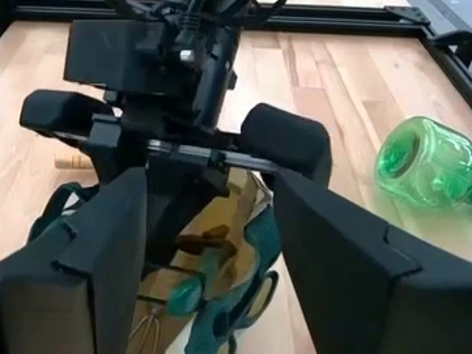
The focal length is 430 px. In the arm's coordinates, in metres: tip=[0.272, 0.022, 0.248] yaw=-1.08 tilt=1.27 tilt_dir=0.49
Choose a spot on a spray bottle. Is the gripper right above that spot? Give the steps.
Spray bottle: pixel (437, 171)
Spot straight below the gripper: below the image
Offset right in the image ~ 0.239 m
Offset up in the image ~ 0.214 m
Image right, in the arm's axes = (cos(yaw), sin(yaw)) = (cos(-1.08), sin(-1.08)) = (0.471, -0.882)
Image up, in the arm's axes = (-sin(yaw), cos(yaw)) = (0.882, 0.471)
Move = offset right * image right + offset up * image up = 0.239 * (0.471, -0.882) + 0.214 * (0.882, 0.471) = (0.301, -0.110) m
Goal = tip + move = (0.272, 0.022) + (0.301, -0.110) = (0.573, -0.088) m
Length of the move = sqrt(0.301**2 + (-0.110)**2) = 0.320 m
Lined up (within 0.02 m)? 0.320 >= 0.02, so no
